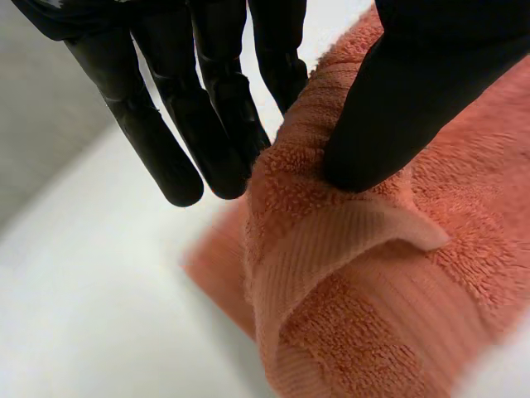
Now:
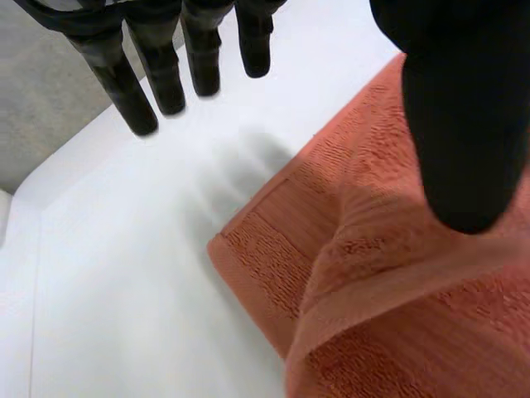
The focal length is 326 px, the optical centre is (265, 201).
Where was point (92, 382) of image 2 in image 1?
[108, 380]
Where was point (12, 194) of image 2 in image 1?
out of view
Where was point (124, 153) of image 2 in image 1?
[101, 198]
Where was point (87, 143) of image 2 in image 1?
[61, 195]
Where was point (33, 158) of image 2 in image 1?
[4, 216]
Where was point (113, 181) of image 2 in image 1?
[95, 222]
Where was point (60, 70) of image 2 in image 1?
[29, 132]
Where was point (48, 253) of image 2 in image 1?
[40, 294]
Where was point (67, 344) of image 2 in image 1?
[77, 360]
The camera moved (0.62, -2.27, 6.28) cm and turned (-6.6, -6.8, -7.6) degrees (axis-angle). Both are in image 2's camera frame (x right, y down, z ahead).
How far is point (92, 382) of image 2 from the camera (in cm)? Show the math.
Match in image 1: (108, 380)
Lens distortion: small
Corrected for the turn = (108, 380) rotated by (6.6, 6.8, 7.6) degrees = (142, 309)
Parallax in y = 309 - 382 = -73 px
Pixels from centre = 309 - 201 = 108 px
Depth = (focal length · move down - pixels from centre · move ahead) / parallax = (326 · (-2.27) - 108 · 6.28) / (-73) = (-740.02 - 678.24) / (-73) = -1418.26 / (-73) = 19.4 cm
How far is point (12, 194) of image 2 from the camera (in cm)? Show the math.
Match in image 1: out of view, so can't triangulate
Depth ≈ 50.1 cm
